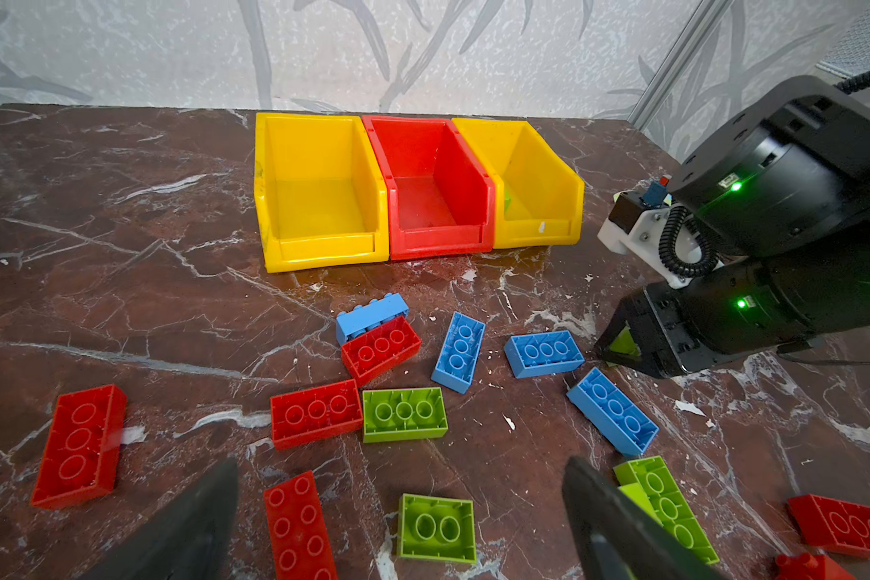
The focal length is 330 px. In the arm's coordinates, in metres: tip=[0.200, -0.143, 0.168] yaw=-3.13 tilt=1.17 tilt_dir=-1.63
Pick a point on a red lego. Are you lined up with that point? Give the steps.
Red lego: at (83, 444)
Where the gripper would land, going straight down: (357, 544)
Offset right in the image: about -0.182 m
Offset up in the image: about 0.048 m
Image right, in the arm's axes = (cos(yaw), sin(yaw)) = (cos(-3.13), sin(-3.13)) = (-1.000, -0.012)
Image up, in the arm's axes = (-sin(yaw), cos(yaw)) = (0.012, -1.000)
Move = offset right * image right + offset up * image up = -0.182 * (-1.000, -0.012) + 0.048 * (0.012, -1.000) = (0.183, -0.046) m
New position = tip + move = (0.200, -0.143) + (0.183, -0.046) = (0.383, -0.189) m
Distance to move = sqrt(0.183^2 + (-0.046)^2) = 0.189 m
Lined up (within 0.02 m)? 0.189 >= 0.02, so no
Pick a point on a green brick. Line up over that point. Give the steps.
Green brick: at (406, 414)
Where the gripper would land, going straight down: (357, 544)
Offset right in the image: about 0.032 m
Offset up in the image: about 0.079 m
Image right, in the arm's axes = (cos(yaw), sin(yaw)) = (cos(-3.13), sin(-3.13)) = (-1.000, -0.012)
Image up, in the arm's axes = (-sin(yaw), cos(yaw)) = (0.012, -1.000)
Move = offset right * image right + offset up * image up = 0.032 * (-1.000, -0.012) + 0.079 * (0.012, -1.000) = (-0.031, -0.079) m
New position = tip + move = (0.200, -0.143) + (-0.031, -0.079) = (0.169, -0.222) m
Distance to move = sqrt((-0.031)^2 + (-0.079)^2) = 0.085 m
Lined up to begin with (within 0.02 m)? 0.085 >= 0.02, so no
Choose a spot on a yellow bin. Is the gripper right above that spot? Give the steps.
Yellow bin: at (321, 194)
Where the gripper would land, going straight down: (357, 544)
Offset right in the image: about -0.071 m
Offset up in the image: about 0.344 m
Image right, in the arm's axes = (cos(yaw), sin(yaw)) = (cos(-3.13), sin(-3.13)) = (-1.000, -0.012)
Image up, in the arm's axes = (-sin(yaw), cos(yaw)) = (0.012, -1.000)
Move = offset right * image right + offset up * image up = -0.071 * (-1.000, -0.012) + 0.344 * (0.012, -1.000) = (0.075, -0.343) m
New position = tip + move = (0.200, -0.143) + (0.075, -0.343) = (0.275, -0.486) m
Distance to move = sqrt(0.075^2 + (-0.343)^2) = 0.351 m
Lined up (within 0.02 m)? 0.351 >= 0.02, so no
